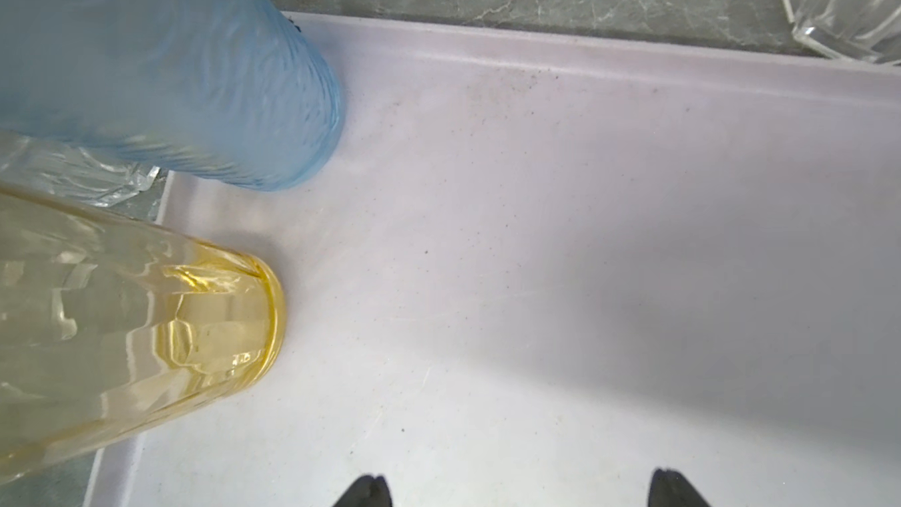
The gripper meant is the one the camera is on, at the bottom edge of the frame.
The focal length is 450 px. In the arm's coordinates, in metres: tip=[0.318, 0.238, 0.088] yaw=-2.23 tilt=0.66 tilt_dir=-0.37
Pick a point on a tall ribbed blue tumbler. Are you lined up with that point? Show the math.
Tall ribbed blue tumbler: pixel (80, 26)
Going straight down, the gripper lands at: (564, 419)
Gap right in the picture: about -0.096 m
Gap up in the picture: about 0.093 m
Picture right, in the arm's axes = (cos(yaw), sin(yaw)) = (cos(-2.23), sin(-2.23)) = (-0.612, -0.790)
Picture up, in the arm's axes = (-sin(yaw), cos(yaw)) = (0.790, -0.612)
Move = gap right * picture right + gap up * picture up = -0.096 * (-0.612, -0.790) + 0.093 * (0.790, -0.612) = (0.132, 0.019) m
Goal = tip + move = (0.318, 0.238) + (0.132, 0.019) = (0.450, 0.257) m
Length of the move = sqrt(0.132^2 + 0.019^2) = 0.133 m
Lined up (within 0.02 m)? 0.133 >= 0.02, so no
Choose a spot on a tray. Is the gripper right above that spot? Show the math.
Tray: pixel (809, 282)
Going straight down, the gripper lands at: (564, 419)
Gap right in the picture: about 0.087 m
Gap up in the picture: about 0.047 m
Picture right, in the arm's axes = (cos(yaw), sin(yaw)) = (cos(-2.23), sin(-2.23)) = (-0.612, -0.790)
Picture up, in the arm's axes = (-sin(yaw), cos(yaw)) = (0.790, -0.612)
Move = gap right * picture right + gap up * picture up = 0.087 * (-0.612, -0.790) + 0.047 * (0.790, -0.612) = (-0.016, -0.097) m
Goal = tip + move = (0.318, 0.238) + (-0.016, -0.097) = (0.302, 0.141) m
Length of the move = sqrt((-0.016)^2 + (-0.097)^2) = 0.098 m
Lined up (within 0.02 m)? 0.098 >= 0.02, so no
